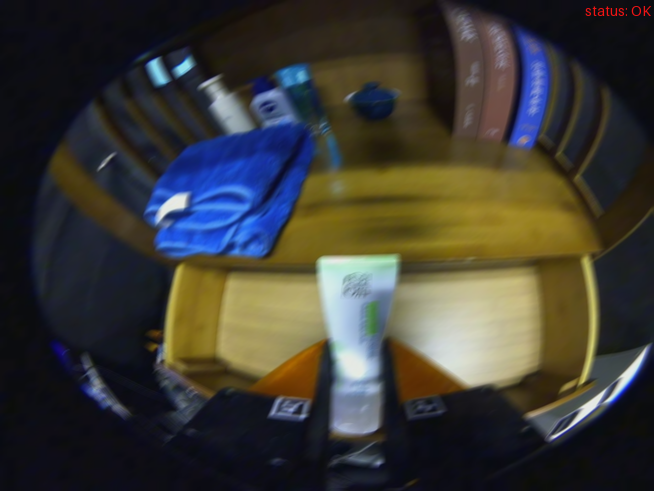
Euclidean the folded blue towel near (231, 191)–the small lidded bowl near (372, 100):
22.6 centimeters
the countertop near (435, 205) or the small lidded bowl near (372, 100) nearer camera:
the countertop
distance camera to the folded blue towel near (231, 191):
17.6 centimeters
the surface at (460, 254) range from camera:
15.5 centimeters
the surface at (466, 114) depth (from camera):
17.9 centimeters
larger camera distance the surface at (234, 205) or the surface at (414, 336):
the surface at (414, 336)
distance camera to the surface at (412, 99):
29.6 centimeters
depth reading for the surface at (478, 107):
16.2 centimeters
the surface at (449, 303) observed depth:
22.6 centimeters
